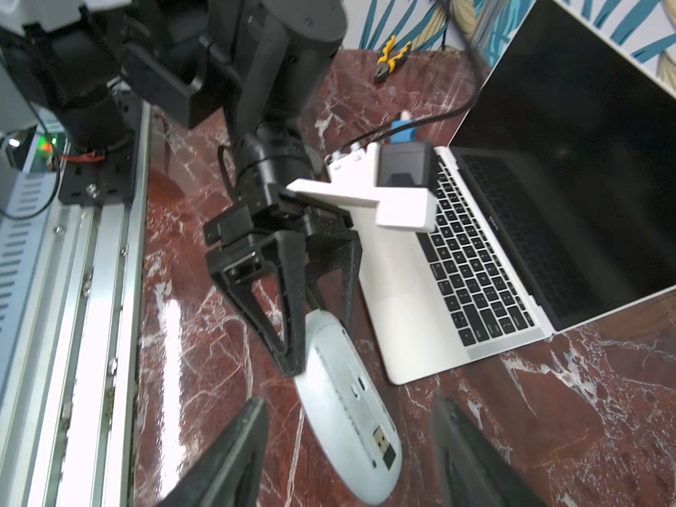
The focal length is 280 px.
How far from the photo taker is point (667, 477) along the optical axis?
0.916 ft

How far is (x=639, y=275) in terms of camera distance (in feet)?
0.808

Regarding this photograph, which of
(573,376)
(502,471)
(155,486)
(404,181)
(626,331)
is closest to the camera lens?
(502,471)

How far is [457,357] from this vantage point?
1.000 feet

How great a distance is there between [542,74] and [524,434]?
0.360 metres

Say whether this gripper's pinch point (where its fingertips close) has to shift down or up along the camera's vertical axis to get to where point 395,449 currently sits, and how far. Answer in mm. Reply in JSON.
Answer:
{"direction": "down", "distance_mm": 68}

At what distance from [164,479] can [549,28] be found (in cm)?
54.0

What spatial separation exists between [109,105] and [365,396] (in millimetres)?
405

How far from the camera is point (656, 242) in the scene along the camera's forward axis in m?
0.233

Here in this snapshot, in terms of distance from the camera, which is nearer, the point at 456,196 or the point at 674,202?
the point at 674,202

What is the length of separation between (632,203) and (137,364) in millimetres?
480

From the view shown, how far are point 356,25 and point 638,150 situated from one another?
600 millimetres

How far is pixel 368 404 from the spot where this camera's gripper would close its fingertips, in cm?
10.0

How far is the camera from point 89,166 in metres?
0.360

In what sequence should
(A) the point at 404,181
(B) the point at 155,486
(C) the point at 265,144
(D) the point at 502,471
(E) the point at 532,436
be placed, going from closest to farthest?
(D) the point at 502,471
(A) the point at 404,181
(C) the point at 265,144
(B) the point at 155,486
(E) the point at 532,436

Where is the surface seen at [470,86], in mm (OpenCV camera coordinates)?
(289, -337, 600)

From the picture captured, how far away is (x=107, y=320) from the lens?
0.289 m

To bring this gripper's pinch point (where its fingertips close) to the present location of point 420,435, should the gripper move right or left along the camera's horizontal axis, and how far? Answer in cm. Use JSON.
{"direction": "right", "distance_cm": 7.6}

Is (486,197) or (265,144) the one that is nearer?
(265,144)

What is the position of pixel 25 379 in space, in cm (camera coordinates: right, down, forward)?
(-26.7, 10.0, 25.6)

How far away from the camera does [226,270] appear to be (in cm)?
17.8

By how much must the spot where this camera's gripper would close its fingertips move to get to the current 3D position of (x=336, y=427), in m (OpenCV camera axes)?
(-0.005, 0.044, 0.070)

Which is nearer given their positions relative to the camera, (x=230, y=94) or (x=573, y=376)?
(x=230, y=94)

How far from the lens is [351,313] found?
22.4cm

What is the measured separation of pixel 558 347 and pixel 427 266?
17.9cm

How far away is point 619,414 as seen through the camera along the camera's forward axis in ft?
0.995

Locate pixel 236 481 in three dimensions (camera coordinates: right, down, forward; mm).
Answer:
(-26, 55, 76)
